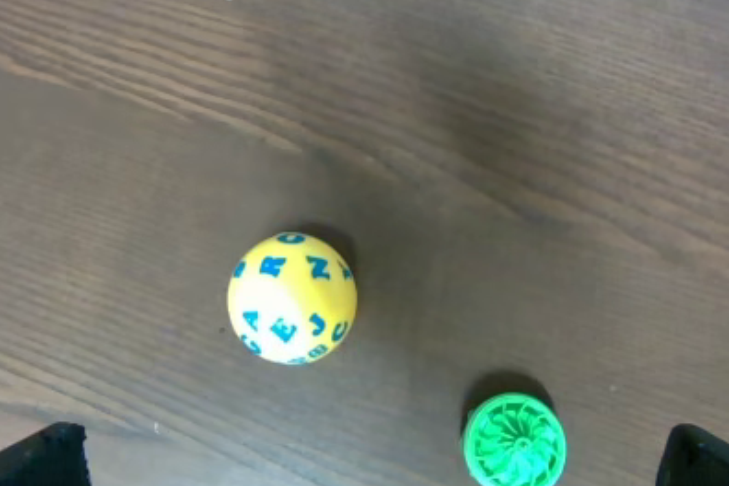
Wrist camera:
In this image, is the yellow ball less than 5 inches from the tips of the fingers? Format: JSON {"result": false}
